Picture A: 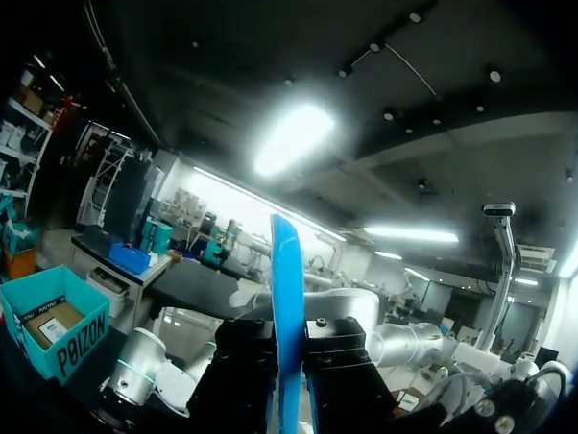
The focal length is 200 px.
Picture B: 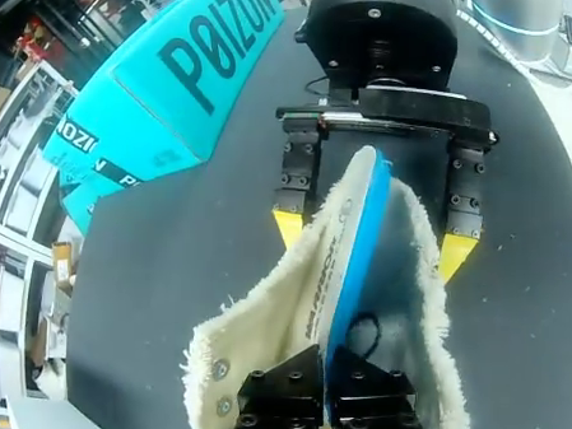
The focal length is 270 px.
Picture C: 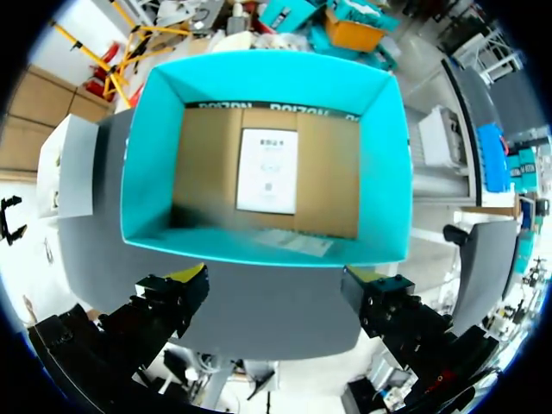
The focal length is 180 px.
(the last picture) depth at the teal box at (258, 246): 25cm
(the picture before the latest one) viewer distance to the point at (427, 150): 19cm
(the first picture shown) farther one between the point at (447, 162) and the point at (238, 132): the point at (238, 132)
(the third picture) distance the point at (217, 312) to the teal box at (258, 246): 24cm
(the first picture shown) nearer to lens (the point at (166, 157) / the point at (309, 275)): the point at (309, 275)
